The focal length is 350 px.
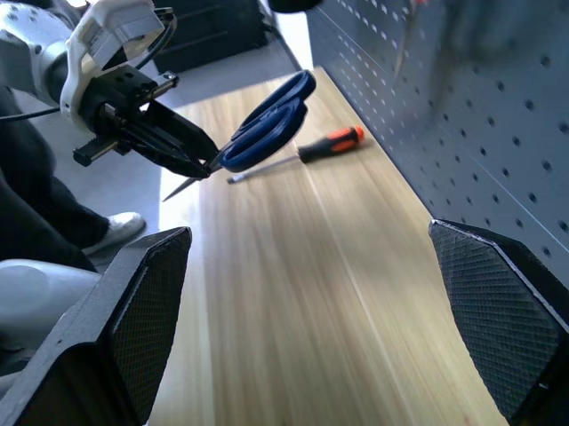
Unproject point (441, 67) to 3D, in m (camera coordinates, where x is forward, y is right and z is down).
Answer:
(0.264, 0.123, -0.110)

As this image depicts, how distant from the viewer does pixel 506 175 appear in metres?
0.234

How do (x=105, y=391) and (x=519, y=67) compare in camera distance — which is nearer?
(x=105, y=391)

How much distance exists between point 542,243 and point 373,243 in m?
0.134

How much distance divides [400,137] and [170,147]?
0.799 feet

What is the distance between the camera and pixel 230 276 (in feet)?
1.094

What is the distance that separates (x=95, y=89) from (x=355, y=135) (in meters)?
0.287

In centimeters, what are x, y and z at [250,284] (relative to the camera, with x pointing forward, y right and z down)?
(32.4, -2.7, 6.7)

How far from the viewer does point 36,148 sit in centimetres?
91.9

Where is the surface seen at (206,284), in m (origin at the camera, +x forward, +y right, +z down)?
(0.333, -0.069, 0.069)

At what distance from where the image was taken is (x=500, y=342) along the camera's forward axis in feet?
0.238

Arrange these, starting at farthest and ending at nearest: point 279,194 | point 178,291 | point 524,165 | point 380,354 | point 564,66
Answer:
point 279,194
point 380,354
point 524,165
point 564,66
point 178,291

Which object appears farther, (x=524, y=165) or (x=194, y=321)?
(x=194, y=321)

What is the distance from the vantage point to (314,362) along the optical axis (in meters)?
0.264

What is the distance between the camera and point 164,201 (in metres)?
0.434

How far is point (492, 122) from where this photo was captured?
23.3 cm

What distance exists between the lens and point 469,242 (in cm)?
8.3

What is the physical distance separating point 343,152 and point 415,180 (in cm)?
10.0

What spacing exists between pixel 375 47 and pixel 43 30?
1.007 ft

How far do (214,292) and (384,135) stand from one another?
0.265 m

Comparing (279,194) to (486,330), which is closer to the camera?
(486,330)

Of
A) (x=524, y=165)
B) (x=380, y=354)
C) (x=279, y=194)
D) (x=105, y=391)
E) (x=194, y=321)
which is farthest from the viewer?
(x=279, y=194)

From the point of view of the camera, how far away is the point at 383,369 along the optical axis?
0.822 ft
